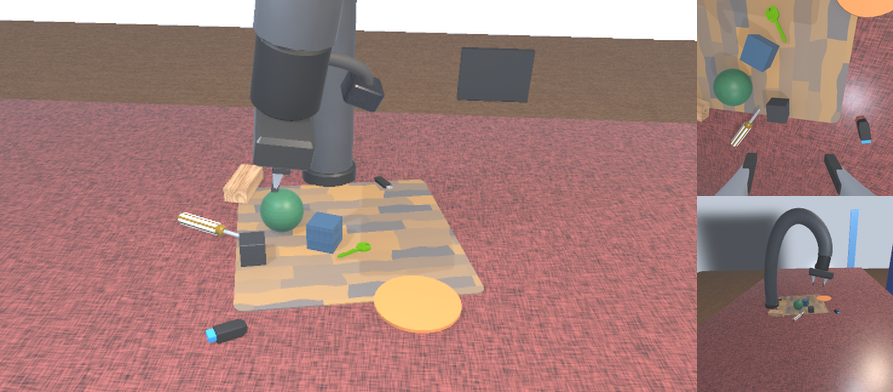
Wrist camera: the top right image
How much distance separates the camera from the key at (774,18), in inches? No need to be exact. About 8 in.
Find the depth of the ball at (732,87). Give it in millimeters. About 198 mm.
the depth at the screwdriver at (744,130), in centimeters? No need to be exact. About 28 cm.
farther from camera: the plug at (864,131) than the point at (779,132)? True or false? False.
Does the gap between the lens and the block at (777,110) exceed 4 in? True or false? True.
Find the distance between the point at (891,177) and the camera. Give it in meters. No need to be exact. About 0.28 m.
